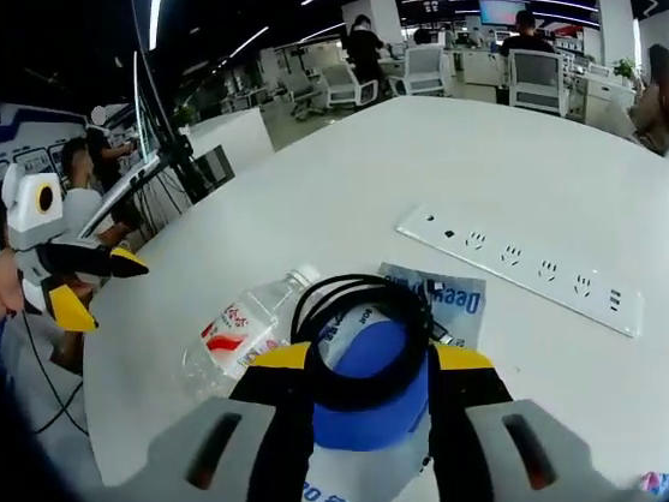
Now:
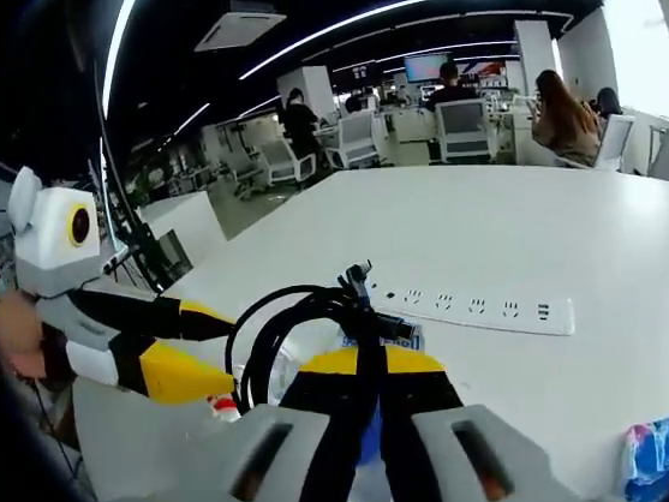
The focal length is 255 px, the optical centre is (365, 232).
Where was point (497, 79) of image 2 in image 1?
[573, 43]
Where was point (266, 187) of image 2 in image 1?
[323, 109]
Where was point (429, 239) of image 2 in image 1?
[499, 179]
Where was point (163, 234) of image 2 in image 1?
[210, 149]
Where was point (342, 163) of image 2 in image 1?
[406, 93]
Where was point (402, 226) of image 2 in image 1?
[470, 159]
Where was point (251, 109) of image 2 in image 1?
[313, 35]
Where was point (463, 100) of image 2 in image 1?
[538, 51]
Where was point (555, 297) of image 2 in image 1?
[626, 286]
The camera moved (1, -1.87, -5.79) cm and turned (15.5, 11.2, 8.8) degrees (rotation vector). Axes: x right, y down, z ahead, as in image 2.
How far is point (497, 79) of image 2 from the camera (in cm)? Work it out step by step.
Same point in image 1: (573, 43)
Lens distortion: too large to triangulate
Depth by eye ~ 427.5 cm
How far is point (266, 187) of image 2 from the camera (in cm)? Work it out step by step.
Same point in image 1: (323, 109)
Lens distortion: too large to triangulate
Depth by eye ~ 426.7 cm
